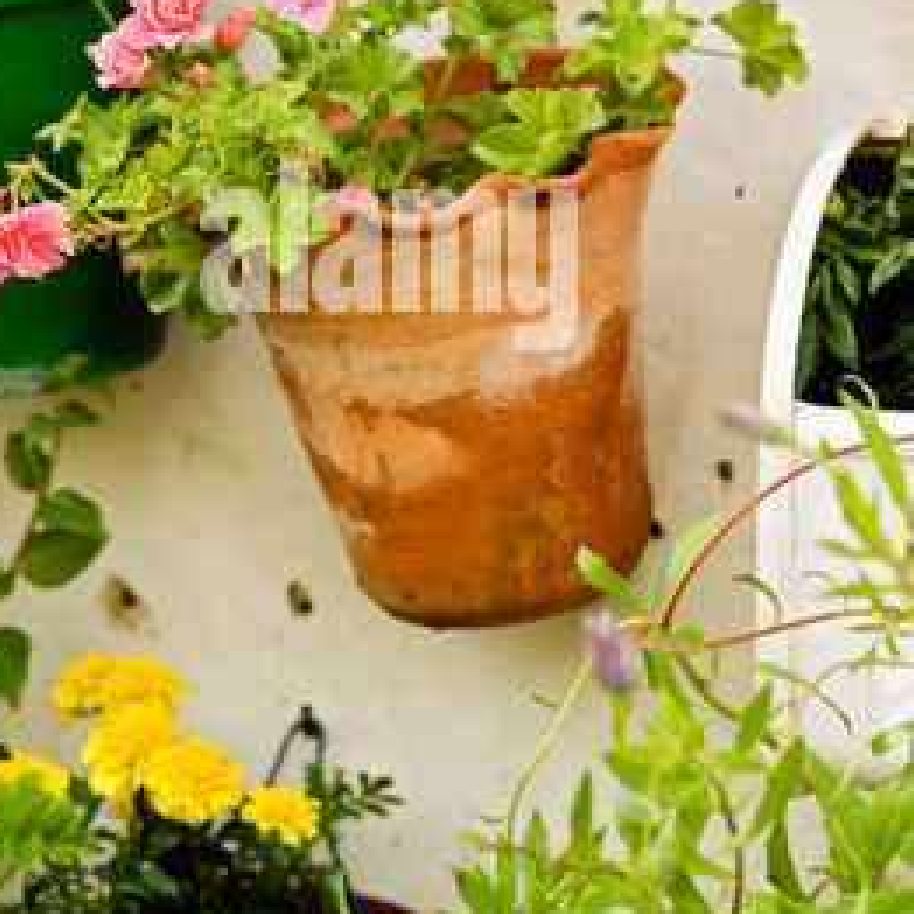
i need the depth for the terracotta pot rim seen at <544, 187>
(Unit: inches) It's roughly 50.0 inches from the lens.
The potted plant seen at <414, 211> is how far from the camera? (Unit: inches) The camera is 53.0 inches from the potted plant seen at <414, 211>.
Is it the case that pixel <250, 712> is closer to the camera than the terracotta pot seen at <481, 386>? No
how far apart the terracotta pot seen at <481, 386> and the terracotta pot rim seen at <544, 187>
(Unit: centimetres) That's roughly 9.5 centimetres.
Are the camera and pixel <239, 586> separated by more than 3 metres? No
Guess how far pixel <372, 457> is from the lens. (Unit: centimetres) I'd estimate 134.0 centimetres.
